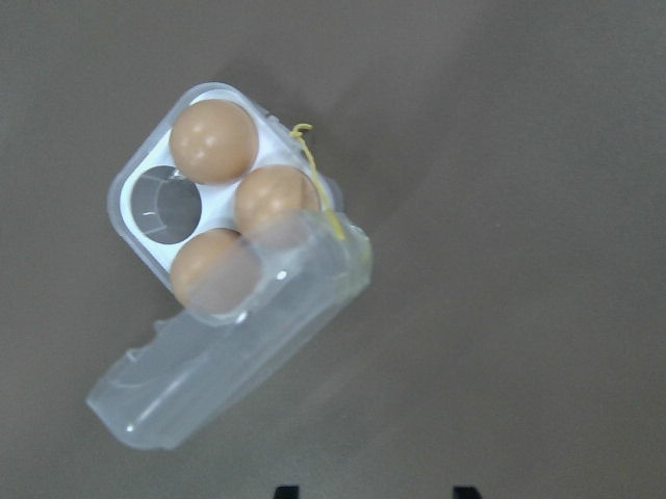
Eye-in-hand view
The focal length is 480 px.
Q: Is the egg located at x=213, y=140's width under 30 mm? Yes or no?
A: no
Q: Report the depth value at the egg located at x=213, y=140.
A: About 221 mm from the camera.
